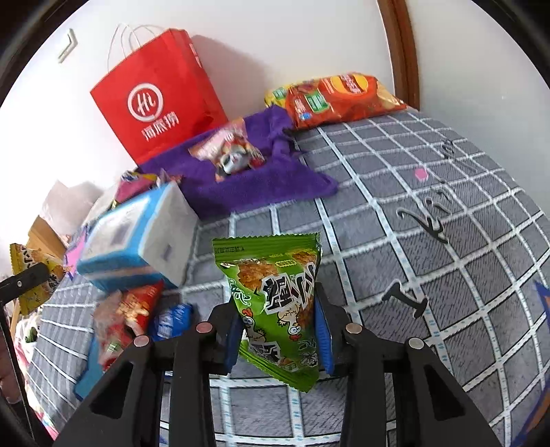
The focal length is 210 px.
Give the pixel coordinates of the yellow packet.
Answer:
(35, 297)

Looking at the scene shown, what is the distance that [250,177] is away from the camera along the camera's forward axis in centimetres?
19.1

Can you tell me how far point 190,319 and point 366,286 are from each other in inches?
5.09

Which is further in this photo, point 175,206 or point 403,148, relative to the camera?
point 403,148

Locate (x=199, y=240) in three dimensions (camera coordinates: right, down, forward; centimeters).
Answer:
(-8.3, 0.6, 20.7)

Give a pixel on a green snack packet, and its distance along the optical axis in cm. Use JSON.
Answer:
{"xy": [275, 285], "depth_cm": 8.8}

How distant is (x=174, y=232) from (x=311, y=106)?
0.878 feet

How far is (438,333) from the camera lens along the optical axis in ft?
0.284

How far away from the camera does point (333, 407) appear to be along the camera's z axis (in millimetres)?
82

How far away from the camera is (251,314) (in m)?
0.087

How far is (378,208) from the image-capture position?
6.36 inches

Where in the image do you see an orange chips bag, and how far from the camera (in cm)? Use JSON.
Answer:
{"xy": [340, 96], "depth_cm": 27.2}

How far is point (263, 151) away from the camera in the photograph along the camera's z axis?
11.06 inches

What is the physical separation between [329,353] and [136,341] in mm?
75

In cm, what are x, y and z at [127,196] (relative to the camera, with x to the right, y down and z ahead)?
(-21.6, -5.4, 24.1)

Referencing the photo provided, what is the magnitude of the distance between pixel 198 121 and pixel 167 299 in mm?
345

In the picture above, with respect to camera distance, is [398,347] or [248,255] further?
[248,255]

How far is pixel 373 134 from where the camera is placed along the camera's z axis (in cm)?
24.5

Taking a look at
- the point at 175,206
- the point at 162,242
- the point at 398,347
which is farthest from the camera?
the point at 175,206

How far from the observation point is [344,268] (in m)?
0.140
